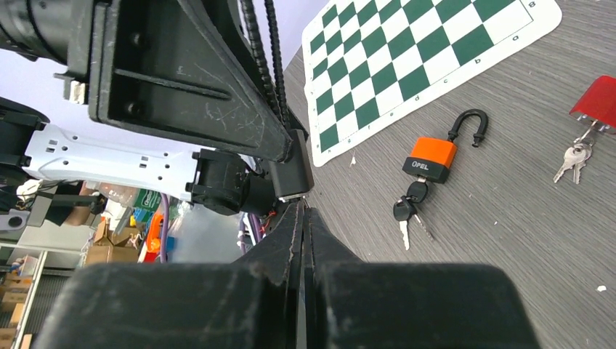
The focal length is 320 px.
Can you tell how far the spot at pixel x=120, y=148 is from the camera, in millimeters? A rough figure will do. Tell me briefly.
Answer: Maybe 413 millimeters.
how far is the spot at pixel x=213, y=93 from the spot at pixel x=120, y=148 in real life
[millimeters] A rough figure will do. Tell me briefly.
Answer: About 343 millimeters apart.
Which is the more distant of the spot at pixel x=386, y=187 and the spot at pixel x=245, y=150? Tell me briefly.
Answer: Farther: the spot at pixel x=386, y=187
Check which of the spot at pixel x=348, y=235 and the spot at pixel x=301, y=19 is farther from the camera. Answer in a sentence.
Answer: The spot at pixel x=301, y=19 sits farther back.
